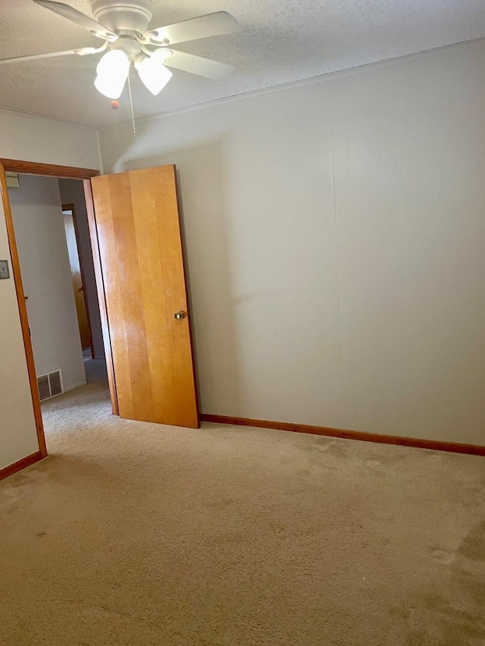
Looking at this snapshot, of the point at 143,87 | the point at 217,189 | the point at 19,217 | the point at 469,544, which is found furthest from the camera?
the point at 19,217

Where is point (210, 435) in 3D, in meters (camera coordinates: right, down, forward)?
(-0.25, 0.85, 3.50)

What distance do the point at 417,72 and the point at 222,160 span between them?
4.50ft

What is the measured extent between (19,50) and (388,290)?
244cm

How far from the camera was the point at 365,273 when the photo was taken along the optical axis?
3.04 m

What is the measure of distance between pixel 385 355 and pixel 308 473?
921 mm

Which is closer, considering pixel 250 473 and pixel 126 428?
pixel 250 473

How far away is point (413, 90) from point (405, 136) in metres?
0.26

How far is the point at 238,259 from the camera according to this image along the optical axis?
3.44 meters

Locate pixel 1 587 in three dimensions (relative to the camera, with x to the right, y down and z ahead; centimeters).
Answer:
(-109, 119, 208)

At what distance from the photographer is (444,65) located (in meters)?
2.64

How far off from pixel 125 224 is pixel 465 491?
2934 mm

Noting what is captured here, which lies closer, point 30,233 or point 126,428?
point 126,428

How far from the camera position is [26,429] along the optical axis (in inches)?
127

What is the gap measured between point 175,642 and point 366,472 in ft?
4.93

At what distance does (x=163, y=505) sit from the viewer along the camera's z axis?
8.56 feet

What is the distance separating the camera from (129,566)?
7.03ft

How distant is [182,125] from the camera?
3.45m

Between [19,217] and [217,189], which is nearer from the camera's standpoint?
[217,189]

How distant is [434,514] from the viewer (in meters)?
2.37

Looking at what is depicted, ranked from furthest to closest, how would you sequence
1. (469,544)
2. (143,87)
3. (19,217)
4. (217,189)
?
(19,217) > (217,189) > (143,87) > (469,544)

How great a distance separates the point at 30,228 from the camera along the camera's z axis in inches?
178

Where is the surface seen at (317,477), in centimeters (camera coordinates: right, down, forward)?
(45, 93, 280)
